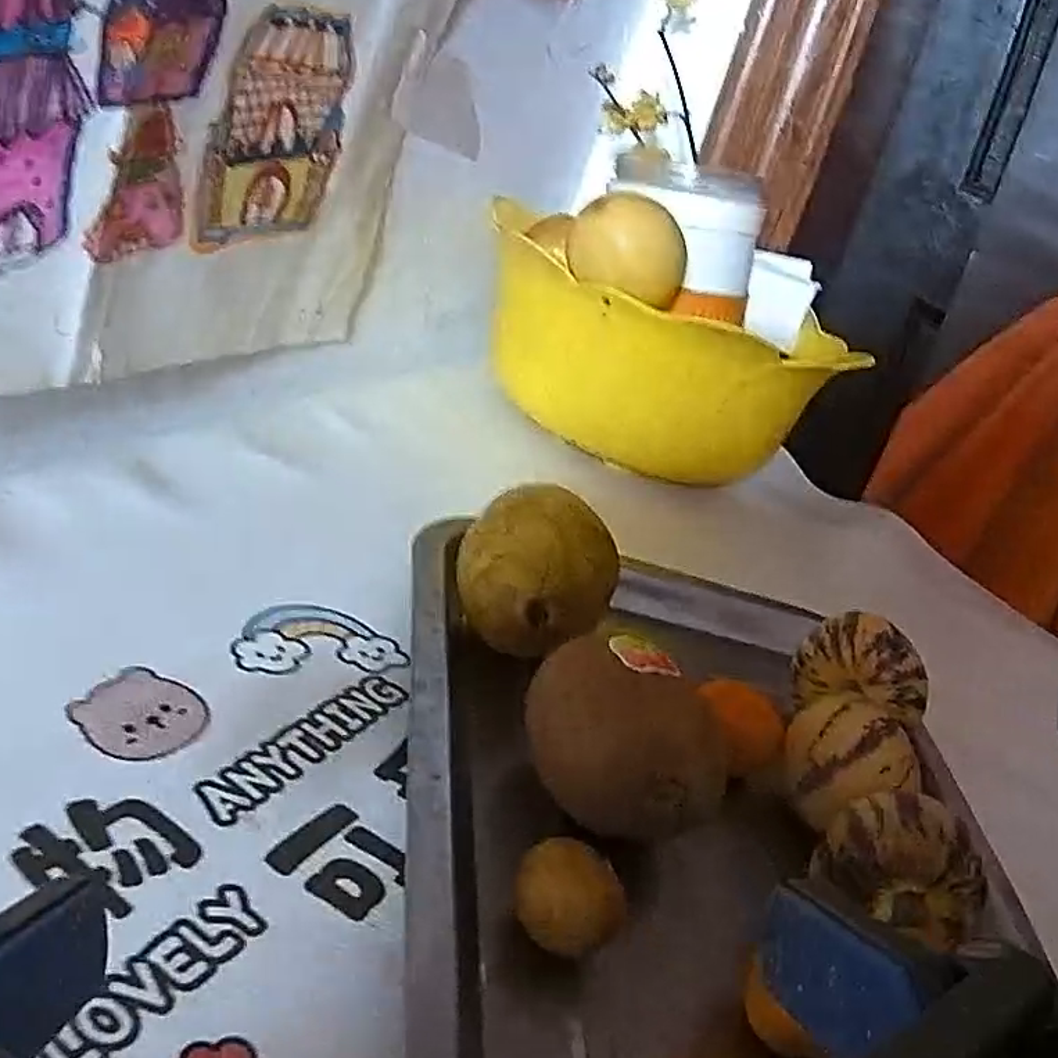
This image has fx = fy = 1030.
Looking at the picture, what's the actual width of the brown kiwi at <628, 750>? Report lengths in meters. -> 0.047m
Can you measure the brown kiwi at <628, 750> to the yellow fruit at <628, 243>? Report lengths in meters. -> 0.267m
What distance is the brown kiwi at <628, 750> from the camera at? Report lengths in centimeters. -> 25.8cm
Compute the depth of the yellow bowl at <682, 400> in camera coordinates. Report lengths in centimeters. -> 47.1cm
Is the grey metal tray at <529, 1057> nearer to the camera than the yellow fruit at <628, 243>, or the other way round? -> the grey metal tray
